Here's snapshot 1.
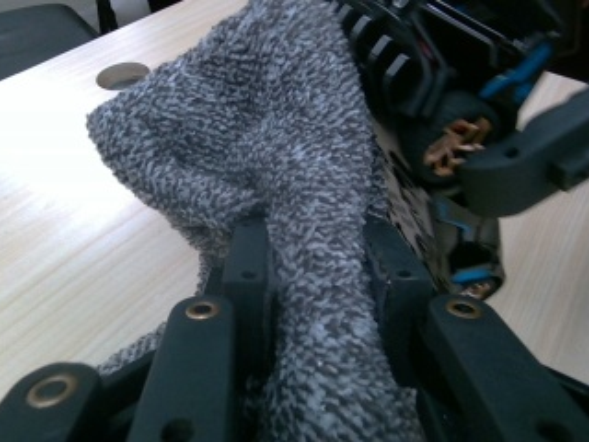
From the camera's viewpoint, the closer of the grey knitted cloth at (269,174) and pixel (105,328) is the grey knitted cloth at (269,174).
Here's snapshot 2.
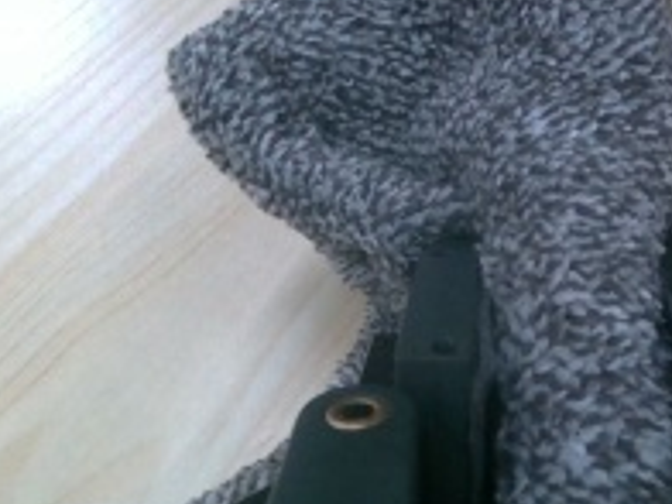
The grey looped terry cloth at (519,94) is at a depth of 9.4 centimeters.
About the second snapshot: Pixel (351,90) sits 11.3 centimeters from the camera.
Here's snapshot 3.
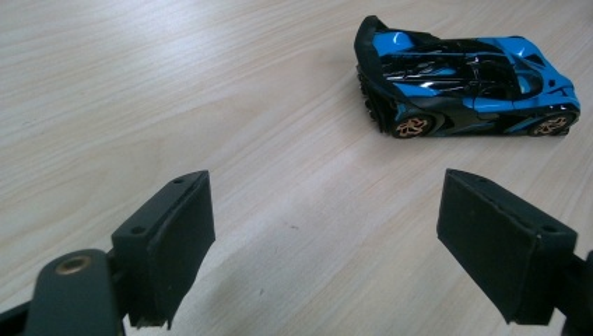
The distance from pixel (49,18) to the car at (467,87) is 26.0 centimeters.
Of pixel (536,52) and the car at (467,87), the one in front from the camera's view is the car at (467,87).
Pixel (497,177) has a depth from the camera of 17.4 centimeters.
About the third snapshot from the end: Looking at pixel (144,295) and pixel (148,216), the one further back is pixel (148,216).
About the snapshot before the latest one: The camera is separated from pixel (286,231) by 16.9 centimeters.
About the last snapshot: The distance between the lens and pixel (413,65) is 16.6 centimeters.
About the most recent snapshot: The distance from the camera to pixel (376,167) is 16.7 centimeters.
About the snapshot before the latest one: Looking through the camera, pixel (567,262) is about 8.0 centimeters away.
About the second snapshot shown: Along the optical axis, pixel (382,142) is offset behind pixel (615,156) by 2.8 centimeters.
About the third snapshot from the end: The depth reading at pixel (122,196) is 26.6 centimeters.
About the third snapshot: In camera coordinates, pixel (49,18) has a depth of 19.5 centimeters.
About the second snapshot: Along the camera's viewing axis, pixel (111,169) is 18.5 centimeters out.
